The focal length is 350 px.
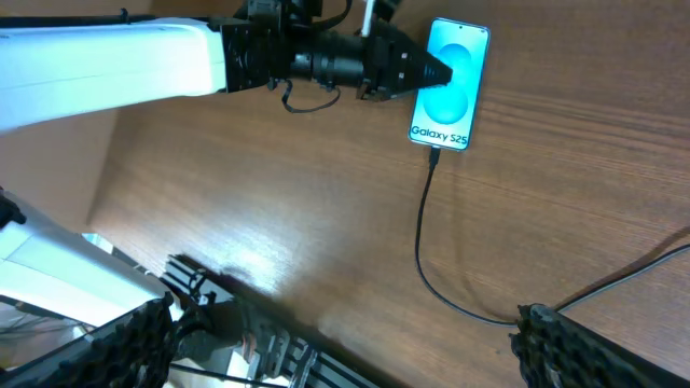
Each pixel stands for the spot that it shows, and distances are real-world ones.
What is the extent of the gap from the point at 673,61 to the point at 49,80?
0.506 m

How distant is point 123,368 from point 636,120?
16.76 inches

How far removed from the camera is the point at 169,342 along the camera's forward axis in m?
0.098

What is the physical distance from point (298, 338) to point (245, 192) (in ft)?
0.799

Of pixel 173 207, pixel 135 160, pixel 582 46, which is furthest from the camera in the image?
pixel 135 160

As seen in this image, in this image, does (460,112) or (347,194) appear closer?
(460,112)

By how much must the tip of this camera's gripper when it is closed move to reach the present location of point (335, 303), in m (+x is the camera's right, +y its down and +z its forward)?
(-0.008, 0.109, 0.363)

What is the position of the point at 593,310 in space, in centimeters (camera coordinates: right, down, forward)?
(23.4, 11.0, 32.3)

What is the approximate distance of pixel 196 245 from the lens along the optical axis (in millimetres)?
611

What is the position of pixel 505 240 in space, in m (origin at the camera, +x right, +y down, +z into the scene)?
(0.172, 0.050, 0.368)

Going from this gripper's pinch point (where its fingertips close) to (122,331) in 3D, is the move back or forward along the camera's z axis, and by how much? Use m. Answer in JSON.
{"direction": "back", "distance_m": 0.018}

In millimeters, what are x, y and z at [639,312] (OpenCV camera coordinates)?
(263, 105, 306)

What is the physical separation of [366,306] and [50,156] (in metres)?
0.746

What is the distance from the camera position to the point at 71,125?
75.4 centimetres

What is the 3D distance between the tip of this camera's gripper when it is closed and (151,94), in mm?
261

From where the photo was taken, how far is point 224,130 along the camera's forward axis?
2.022 feet

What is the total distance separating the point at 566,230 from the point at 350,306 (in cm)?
25.8

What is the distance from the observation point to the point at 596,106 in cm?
34.5

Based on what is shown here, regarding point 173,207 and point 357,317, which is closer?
point 357,317

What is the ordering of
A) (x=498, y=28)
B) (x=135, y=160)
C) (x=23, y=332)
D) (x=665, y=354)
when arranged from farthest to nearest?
(x=23, y=332)
(x=135, y=160)
(x=498, y=28)
(x=665, y=354)

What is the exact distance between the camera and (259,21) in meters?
0.338

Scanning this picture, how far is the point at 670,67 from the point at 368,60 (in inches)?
11.02

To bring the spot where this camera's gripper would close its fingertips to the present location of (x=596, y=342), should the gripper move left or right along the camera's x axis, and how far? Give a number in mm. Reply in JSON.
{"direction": "right", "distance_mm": 51}

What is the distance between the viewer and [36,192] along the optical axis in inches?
28.69

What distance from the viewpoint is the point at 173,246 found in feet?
2.109

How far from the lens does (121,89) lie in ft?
0.847

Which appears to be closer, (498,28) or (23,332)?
(498,28)
